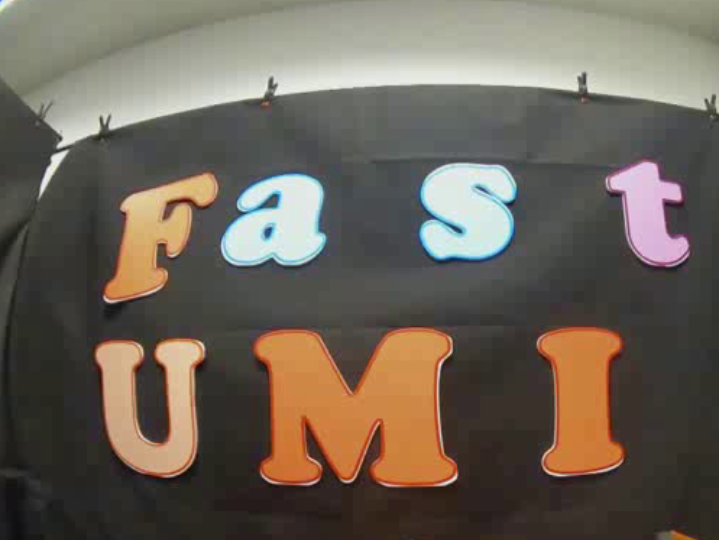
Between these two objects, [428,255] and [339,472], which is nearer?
[339,472]

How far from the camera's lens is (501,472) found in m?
0.743

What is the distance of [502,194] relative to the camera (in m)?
1.019

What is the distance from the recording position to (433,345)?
87.1 cm

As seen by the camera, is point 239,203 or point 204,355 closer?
point 204,355

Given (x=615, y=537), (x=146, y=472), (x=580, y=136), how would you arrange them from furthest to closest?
1. (x=580, y=136)
2. (x=146, y=472)
3. (x=615, y=537)

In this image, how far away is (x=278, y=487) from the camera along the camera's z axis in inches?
31.57

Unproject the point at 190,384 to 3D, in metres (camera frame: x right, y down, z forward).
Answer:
(-0.367, 0.241, 0.926)

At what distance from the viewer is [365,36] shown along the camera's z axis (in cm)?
182.5

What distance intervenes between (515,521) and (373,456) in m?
0.293

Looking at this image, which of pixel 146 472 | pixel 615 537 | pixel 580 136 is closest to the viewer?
pixel 615 537

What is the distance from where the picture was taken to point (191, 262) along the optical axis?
1063mm

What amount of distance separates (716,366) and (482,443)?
0.534 m

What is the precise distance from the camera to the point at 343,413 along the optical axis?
0.841 m

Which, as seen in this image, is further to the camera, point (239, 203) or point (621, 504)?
point (239, 203)

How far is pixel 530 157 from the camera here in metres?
1.072

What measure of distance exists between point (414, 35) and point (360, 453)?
1815 mm

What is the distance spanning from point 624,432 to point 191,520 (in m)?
0.895

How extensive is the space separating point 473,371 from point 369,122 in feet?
2.540

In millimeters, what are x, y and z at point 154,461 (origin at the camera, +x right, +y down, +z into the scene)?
(-474, 408, 870)

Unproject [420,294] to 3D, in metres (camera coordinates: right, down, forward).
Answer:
(0.119, 0.055, 0.927)

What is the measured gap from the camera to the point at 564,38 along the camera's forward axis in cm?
171.4

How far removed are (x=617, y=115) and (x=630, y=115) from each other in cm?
4.2
